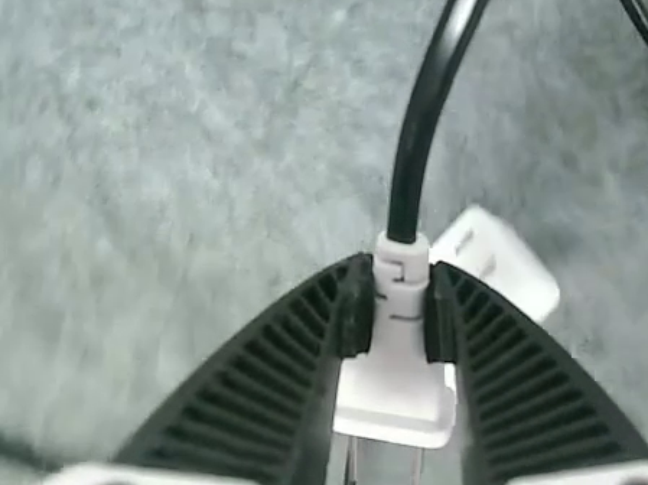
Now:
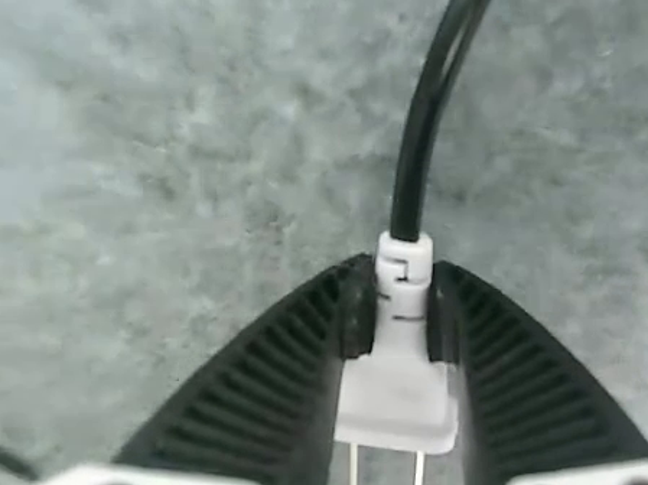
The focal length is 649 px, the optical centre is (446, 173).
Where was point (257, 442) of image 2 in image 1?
on the gripper
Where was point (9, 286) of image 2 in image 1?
out of view
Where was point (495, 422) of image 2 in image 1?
on the gripper
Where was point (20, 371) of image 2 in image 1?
out of view
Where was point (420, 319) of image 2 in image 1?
moved
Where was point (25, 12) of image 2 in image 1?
[634, 408]
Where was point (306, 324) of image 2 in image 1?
on the gripper
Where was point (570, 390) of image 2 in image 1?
on the gripper
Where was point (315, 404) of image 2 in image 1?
on the gripper
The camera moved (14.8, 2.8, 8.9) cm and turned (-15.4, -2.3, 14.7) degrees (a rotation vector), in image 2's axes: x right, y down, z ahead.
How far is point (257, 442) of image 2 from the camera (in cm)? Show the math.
Match in image 1: it moves with the camera, so can't triangulate
Estimated depth ≈ 8.2 cm
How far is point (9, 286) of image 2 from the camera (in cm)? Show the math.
Match in image 1: out of view, so can't triangulate
Estimated depth ≈ 13.6 cm
